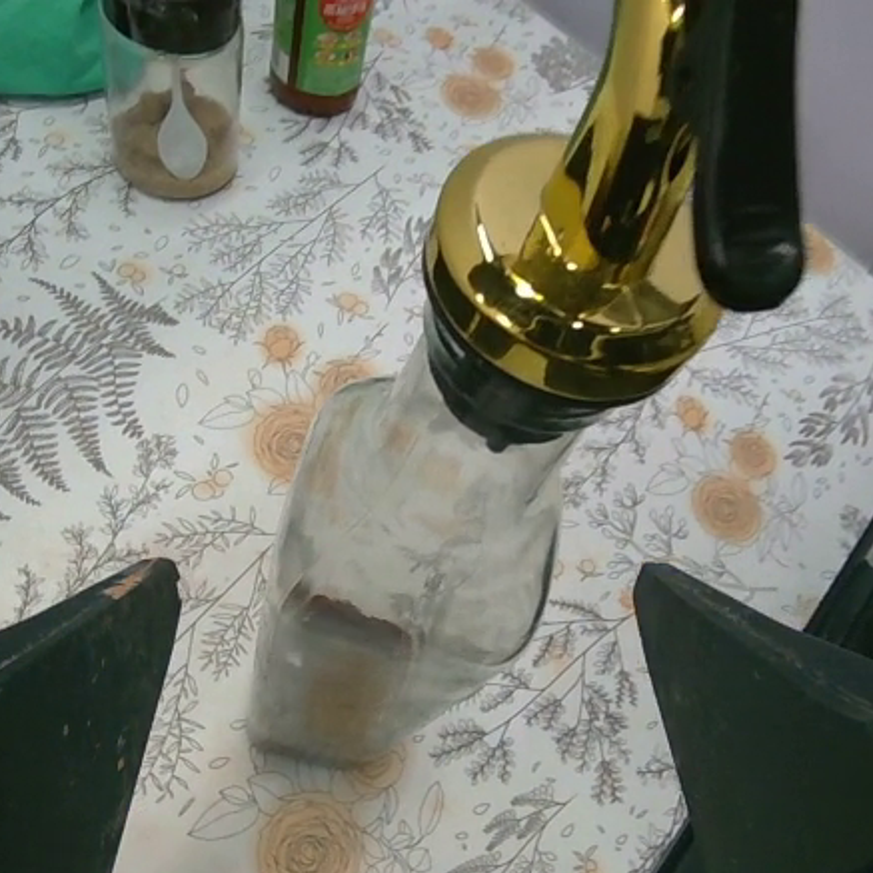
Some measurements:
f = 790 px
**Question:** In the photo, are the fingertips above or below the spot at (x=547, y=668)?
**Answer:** In the photo, the fingertips are above the spot at (x=547, y=668).

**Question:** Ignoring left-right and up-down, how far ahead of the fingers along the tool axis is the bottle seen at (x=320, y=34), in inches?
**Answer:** Looks like 14 inches.

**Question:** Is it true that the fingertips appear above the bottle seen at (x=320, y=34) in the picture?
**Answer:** No.

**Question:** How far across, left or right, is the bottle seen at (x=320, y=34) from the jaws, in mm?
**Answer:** Looks like 50 millimetres to the left.

